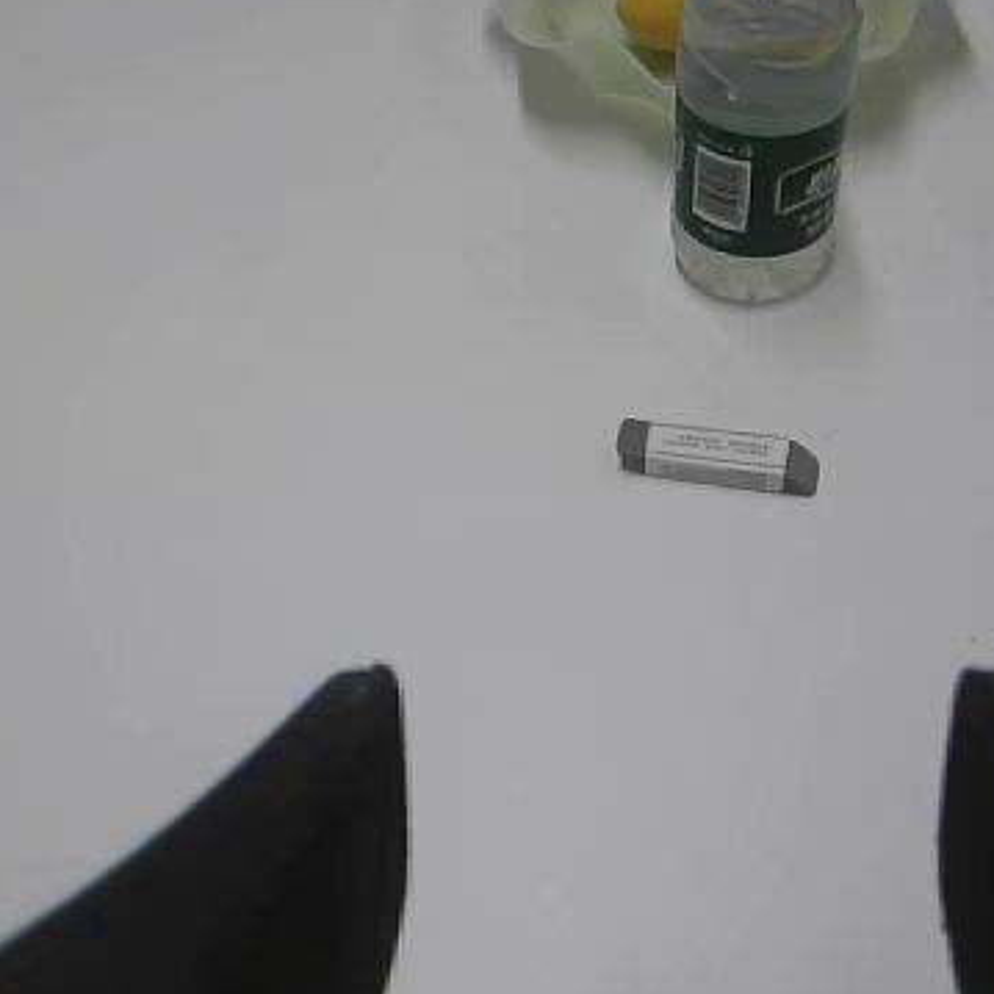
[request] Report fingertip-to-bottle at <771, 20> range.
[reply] About 0.330 metres
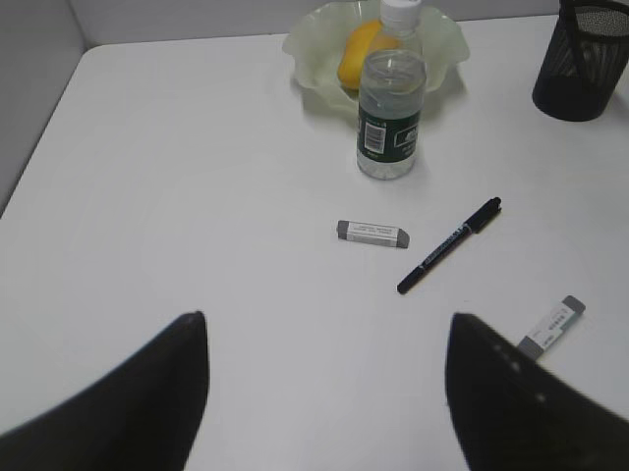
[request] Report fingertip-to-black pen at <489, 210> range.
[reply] About 0.364 metres
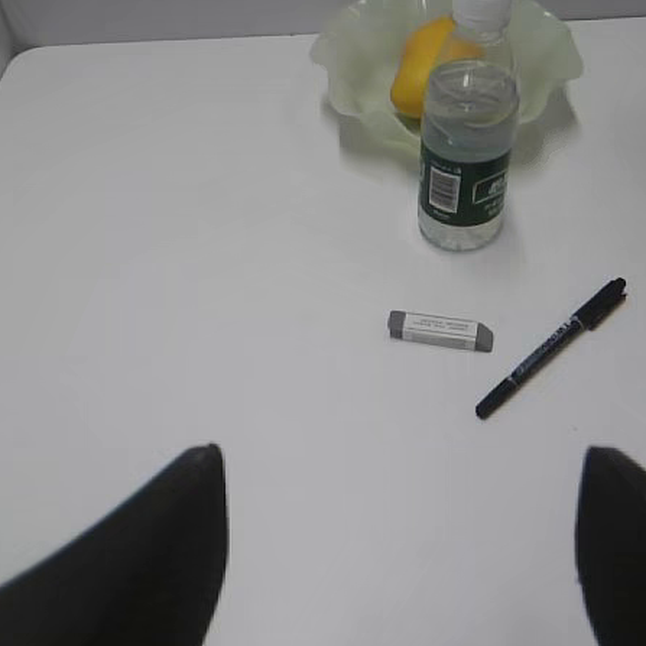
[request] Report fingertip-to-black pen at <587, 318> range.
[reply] About 0.345 metres
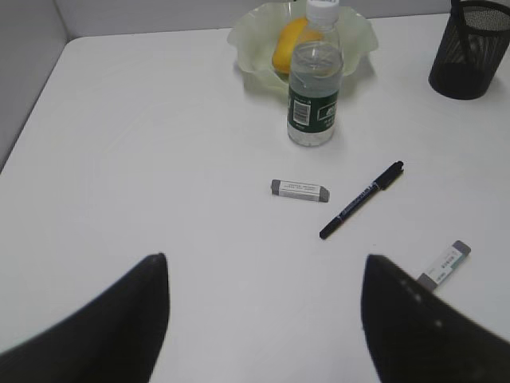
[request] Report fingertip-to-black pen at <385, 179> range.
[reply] About 0.354 metres
